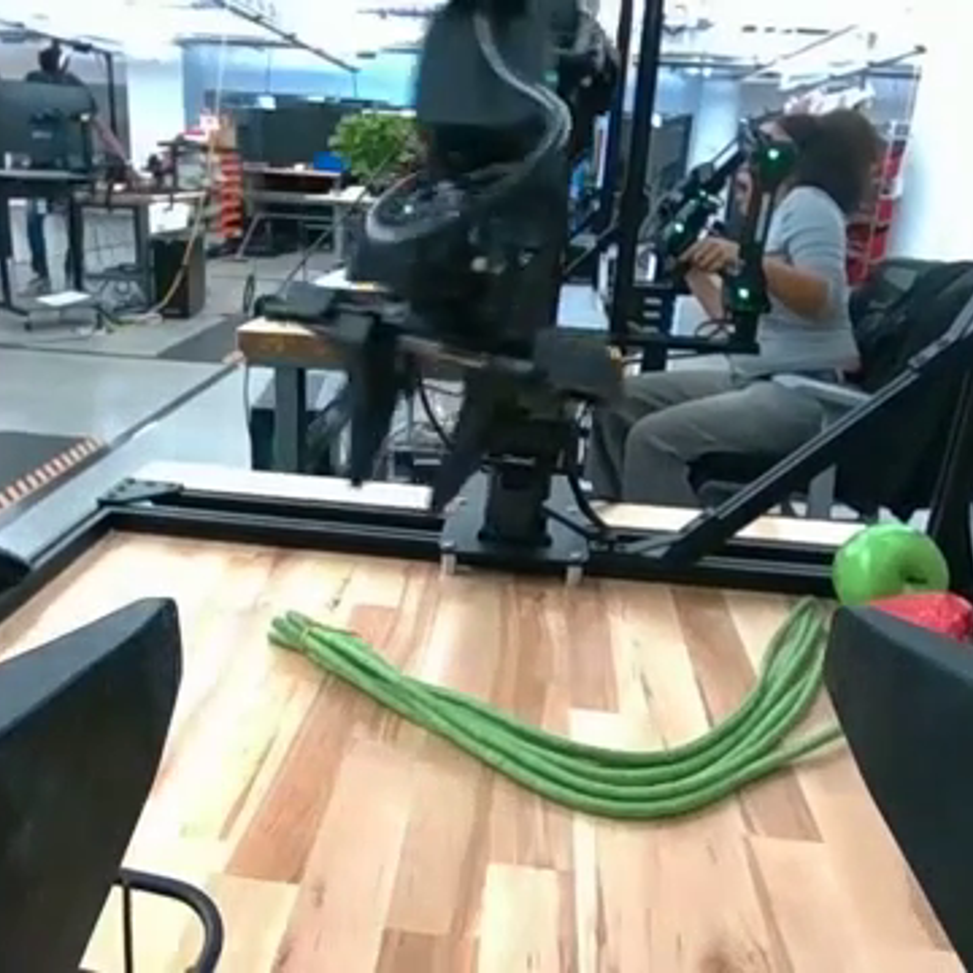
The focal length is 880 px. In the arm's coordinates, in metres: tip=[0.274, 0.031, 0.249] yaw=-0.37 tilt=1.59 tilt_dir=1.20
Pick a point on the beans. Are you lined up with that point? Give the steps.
Beans: pixel (574, 755)
Where the gripper would land if lowered straight down: below the picture
Error right in the picture ≈ 0.076 m
Error up in the picture ≈ 0.332 m
Picture right, in the arm's axes = (cos(yaw), sin(yaw)) = (cos(-0.37), sin(-0.37)) = (0.932, -0.362)
Picture up, in the arm's axes = (-sin(yaw), cos(yaw)) = (0.362, 0.932)
Move = error right · picture right + error up · picture up = 0.076 · (0.932, -0.362) + 0.332 · (0.362, 0.932) = (0.191, 0.282) m
New position = tip + move = (0.274, 0.031) + (0.191, 0.282) = (0.465, 0.313) m
Length of the move = √(0.191² + 0.282²) = 0.341 m
Lined up (within 0.02 m)? 0.341 ≥ 0.02, so no
